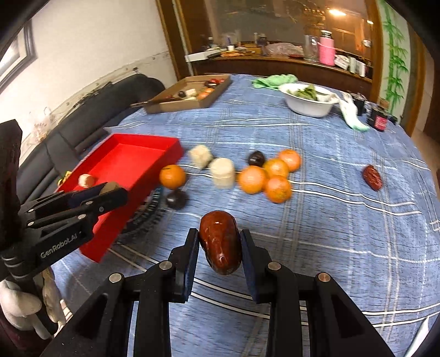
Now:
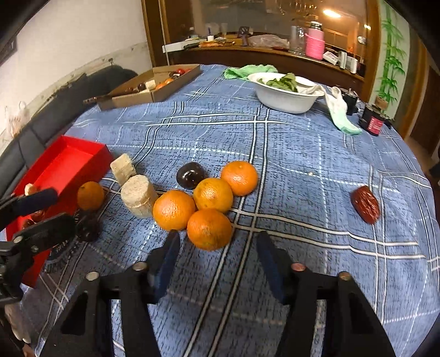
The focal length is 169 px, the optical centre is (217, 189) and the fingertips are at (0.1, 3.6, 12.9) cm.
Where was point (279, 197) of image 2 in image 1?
[315, 172]
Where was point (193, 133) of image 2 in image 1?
[246, 132]
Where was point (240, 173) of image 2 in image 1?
[291, 156]
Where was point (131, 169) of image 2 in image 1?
[209, 155]
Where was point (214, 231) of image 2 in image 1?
[284, 186]
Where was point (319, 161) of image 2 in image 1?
[338, 150]
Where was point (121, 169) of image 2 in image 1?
[202, 155]
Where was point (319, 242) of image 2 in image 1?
[343, 199]
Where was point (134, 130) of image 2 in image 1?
[195, 129]
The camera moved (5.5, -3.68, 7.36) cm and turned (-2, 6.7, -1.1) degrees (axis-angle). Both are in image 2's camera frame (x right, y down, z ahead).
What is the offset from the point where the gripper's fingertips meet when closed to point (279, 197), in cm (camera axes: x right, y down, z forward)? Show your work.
Same point in image 1: (315, 172)
Lens distortion: too large to triangulate
Estimated depth ≈ 15.5 cm
Right of the camera ≈ 6.0 cm
Down from the camera ≈ 0.7 cm
Offset = (right, down, depth) - fingertips = (6.0, 0.7, 15.5) - (0.1, 3.6, 12.9) = (5.9, -2.9, 2.6) cm
Between the fingers? no
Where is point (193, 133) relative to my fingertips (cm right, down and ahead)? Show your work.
Same point in image 1: (246, 132)
Lens distortion: too large to triangulate
Estimated depth ≈ 22.4 cm
Right of the camera ≈ -3.3 cm
Down from the camera ≈ -7.9 cm
Offset = (right, down, depth) - fingertips = (-3.3, -7.9, 22.4) - (0.1, 3.6, 12.9) = (-3.4, -11.5, 9.5) cm
Between the fingers? no
